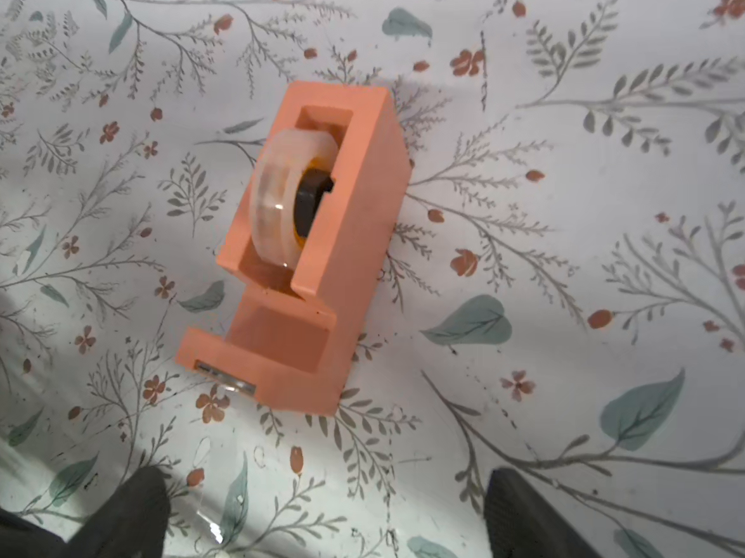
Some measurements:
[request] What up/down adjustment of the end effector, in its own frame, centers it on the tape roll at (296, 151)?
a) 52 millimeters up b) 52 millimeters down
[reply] a
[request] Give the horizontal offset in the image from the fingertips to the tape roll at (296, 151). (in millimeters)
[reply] 12 millimeters left
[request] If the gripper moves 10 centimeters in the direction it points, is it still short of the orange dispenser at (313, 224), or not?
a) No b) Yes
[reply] a
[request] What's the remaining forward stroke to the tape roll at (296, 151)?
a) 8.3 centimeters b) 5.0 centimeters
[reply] a
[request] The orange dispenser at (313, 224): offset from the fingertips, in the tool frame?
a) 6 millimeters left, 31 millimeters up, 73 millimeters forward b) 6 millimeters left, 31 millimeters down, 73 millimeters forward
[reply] a
